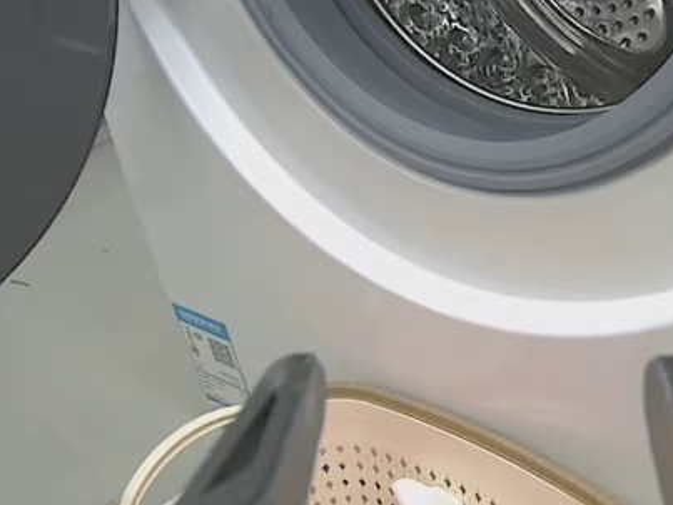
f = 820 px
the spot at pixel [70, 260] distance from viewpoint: 1056 millimetres
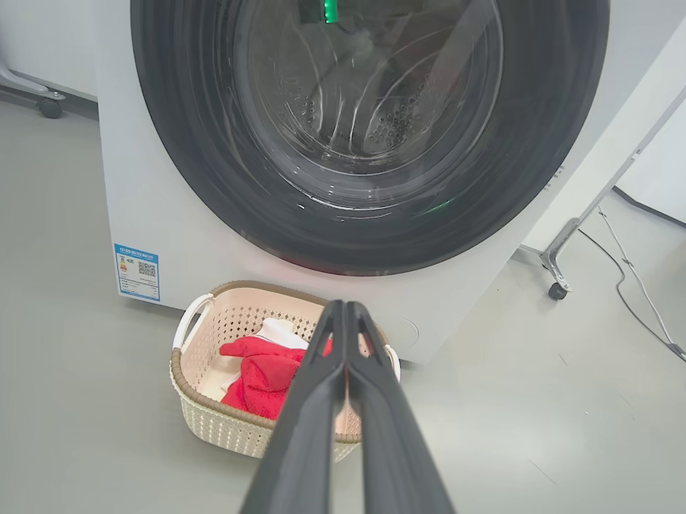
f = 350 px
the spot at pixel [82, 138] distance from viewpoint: 924 millimetres
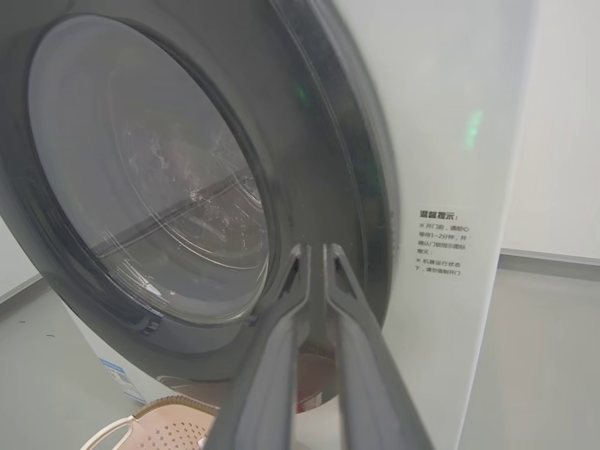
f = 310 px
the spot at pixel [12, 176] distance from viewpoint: 316 millimetres
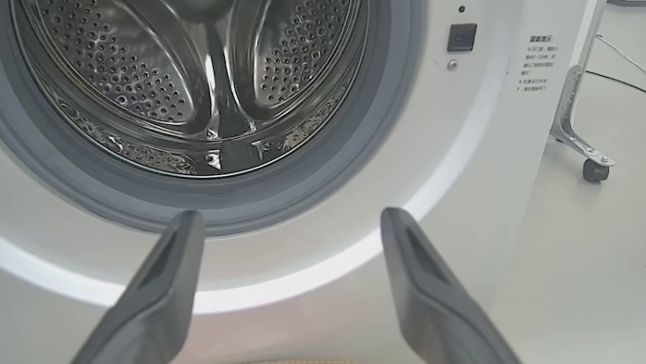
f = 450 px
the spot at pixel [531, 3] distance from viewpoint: 333 millimetres
